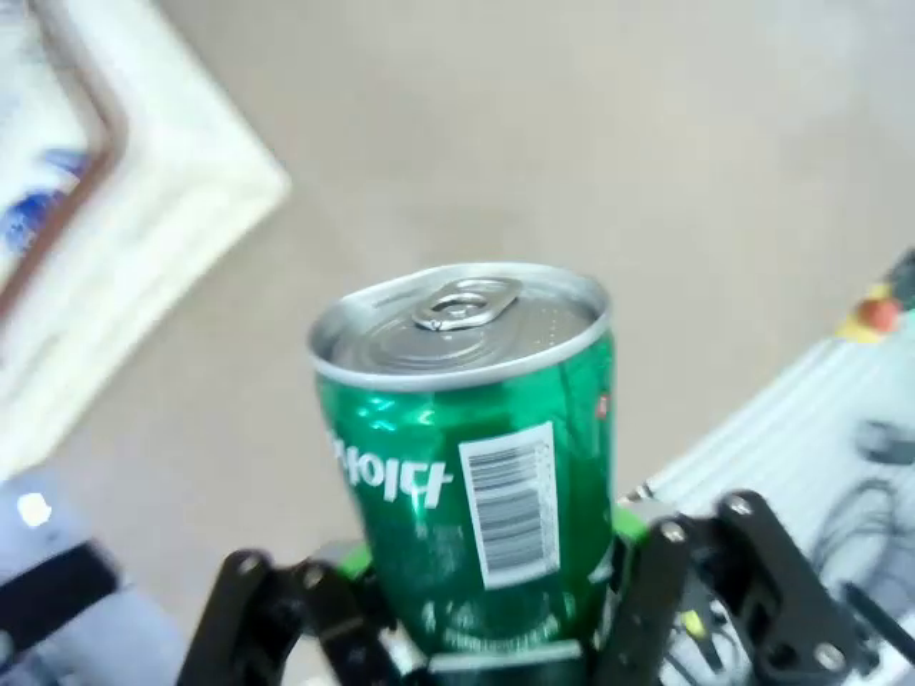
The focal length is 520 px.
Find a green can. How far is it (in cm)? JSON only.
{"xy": [472, 486], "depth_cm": 8.8}
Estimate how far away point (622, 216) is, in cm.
35.4
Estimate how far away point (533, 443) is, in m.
0.09
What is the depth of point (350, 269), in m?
0.36
